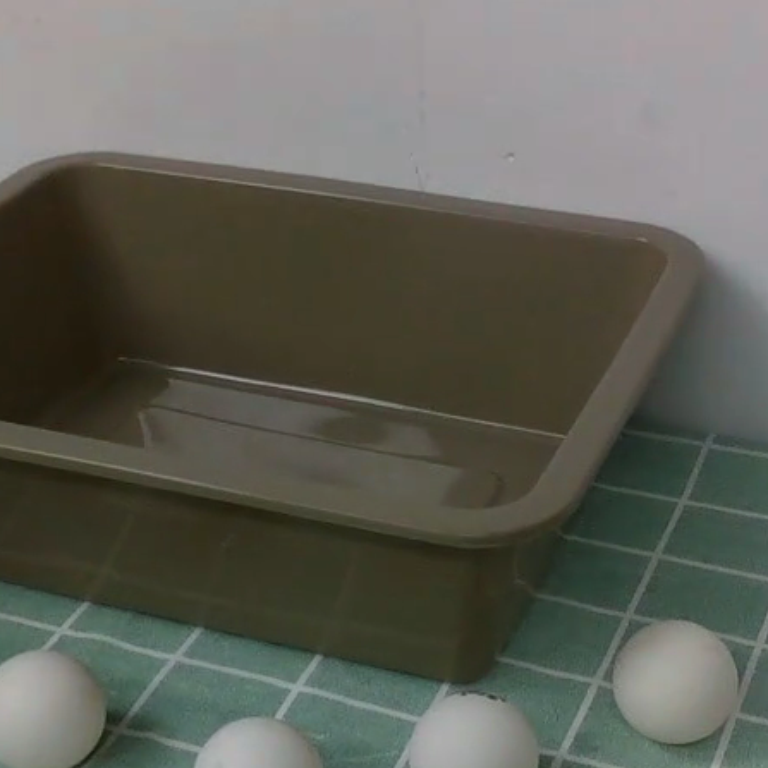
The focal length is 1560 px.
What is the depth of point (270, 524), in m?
0.500
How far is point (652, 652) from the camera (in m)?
0.500
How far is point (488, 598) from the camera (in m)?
0.497
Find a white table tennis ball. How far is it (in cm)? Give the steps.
Pixel: (676, 679)
Endpoints: (632, 639), (720, 727)
Span in pixels = sqrt((720 - 632)**2 + (727 - 639)**2) = 124 px
Actual span ~ 4.0 cm
Depth = focal length * actual span / span in pixels = 1560 * 4.0 / 124 = 50.3 cm
